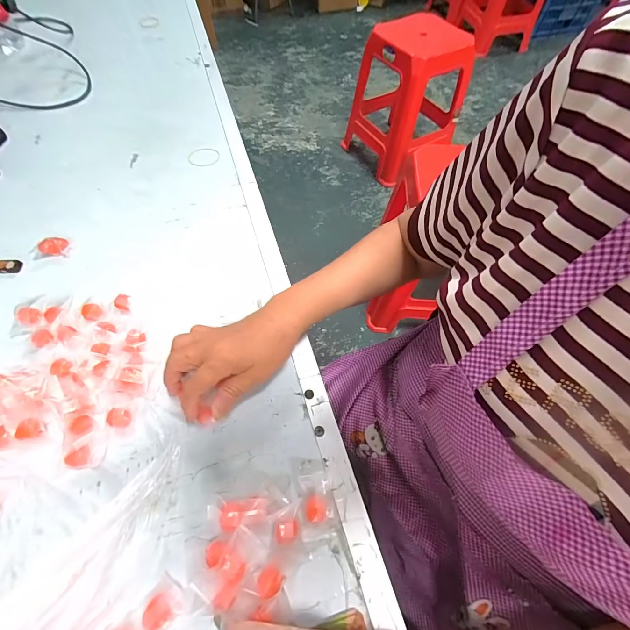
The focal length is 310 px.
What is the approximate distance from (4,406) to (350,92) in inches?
92.03

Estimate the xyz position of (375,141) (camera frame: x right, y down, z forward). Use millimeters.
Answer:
(291, -832, 1507)

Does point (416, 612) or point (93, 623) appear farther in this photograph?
point (416, 612)

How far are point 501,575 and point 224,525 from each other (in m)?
0.257

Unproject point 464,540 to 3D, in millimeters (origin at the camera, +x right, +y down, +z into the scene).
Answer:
(141, 212, 295)

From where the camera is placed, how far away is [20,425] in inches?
11.71

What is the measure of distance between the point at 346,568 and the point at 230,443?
0.149 m

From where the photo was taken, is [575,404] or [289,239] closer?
[575,404]

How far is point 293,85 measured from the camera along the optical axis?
2081 millimetres

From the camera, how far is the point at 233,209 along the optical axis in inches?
18.41

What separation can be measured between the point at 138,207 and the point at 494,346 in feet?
1.634

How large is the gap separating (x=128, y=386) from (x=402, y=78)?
1.332 metres

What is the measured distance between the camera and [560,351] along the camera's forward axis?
19.0cm

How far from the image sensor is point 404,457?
35.5 centimetres

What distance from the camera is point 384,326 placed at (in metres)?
1.061

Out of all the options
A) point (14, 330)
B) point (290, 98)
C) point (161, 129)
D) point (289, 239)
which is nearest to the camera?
point (14, 330)

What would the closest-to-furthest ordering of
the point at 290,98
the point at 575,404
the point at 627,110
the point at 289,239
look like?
the point at 627,110
the point at 575,404
the point at 289,239
the point at 290,98

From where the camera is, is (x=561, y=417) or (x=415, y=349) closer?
(x=561, y=417)

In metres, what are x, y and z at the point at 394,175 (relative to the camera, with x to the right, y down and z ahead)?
(0.365, -0.643, 1.445)

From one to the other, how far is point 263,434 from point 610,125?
1.108 feet

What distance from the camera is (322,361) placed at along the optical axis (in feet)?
3.401

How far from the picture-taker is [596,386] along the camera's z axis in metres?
0.179

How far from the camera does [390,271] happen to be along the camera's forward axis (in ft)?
1.193
